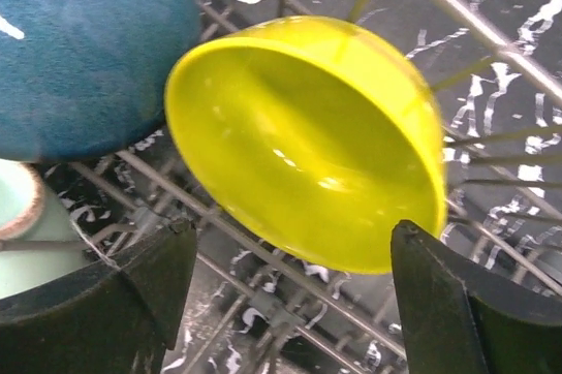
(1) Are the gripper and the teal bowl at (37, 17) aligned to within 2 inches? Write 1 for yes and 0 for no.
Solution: 0
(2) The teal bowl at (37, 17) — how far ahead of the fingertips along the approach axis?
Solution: 1.6 inches in the pointing direction.
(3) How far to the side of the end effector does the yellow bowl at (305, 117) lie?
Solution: I'd say 0.2 inches right.
